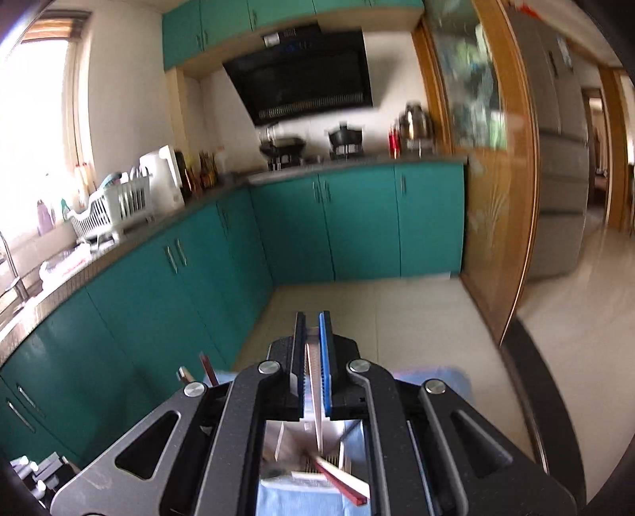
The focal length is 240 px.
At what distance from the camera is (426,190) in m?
1.22

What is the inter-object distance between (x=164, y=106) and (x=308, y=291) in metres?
1.65

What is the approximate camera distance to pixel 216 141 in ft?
5.69

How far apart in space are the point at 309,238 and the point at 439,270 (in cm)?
86.1

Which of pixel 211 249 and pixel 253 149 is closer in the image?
pixel 211 249

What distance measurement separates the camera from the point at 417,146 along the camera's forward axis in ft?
4.77

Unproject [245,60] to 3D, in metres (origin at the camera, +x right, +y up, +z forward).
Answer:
(-0.434, 1.237, 1.117)

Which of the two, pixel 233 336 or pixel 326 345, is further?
pixel 233 336

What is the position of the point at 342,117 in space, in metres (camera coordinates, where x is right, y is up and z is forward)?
(0.203, 1.013, 1.557)

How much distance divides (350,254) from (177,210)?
100.2 cm

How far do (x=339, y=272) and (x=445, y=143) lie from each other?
1.17 meters

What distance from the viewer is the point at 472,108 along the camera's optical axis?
2.928 ft

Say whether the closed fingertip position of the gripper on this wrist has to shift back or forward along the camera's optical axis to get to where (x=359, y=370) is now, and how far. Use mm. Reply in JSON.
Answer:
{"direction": "back", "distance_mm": 50}

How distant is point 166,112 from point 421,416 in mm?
1914

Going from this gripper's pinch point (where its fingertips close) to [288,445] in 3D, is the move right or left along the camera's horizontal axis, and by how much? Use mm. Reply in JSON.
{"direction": "left", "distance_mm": 31}

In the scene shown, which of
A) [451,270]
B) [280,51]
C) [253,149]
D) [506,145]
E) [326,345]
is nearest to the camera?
[326,345]

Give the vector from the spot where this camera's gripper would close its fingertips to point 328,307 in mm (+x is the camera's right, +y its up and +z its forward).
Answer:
(80, -255, 1290)

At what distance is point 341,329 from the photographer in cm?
123.4

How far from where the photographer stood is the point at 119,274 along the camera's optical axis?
20.78 inches

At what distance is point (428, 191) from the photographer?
121.9 centimetres

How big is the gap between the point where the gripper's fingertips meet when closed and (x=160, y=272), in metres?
0.77

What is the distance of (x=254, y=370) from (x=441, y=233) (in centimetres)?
147.4

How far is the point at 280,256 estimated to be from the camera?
1551mm

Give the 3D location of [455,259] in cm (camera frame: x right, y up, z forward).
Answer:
(89.6, -1.3, 137.5)

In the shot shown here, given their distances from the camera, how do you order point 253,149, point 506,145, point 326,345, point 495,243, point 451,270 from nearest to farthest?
point 326,345 → point 506,145 → point 495,243 → point 451,270 → point 253,149

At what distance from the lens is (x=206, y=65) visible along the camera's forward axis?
4.215 feet

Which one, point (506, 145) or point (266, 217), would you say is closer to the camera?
point (506, 145)
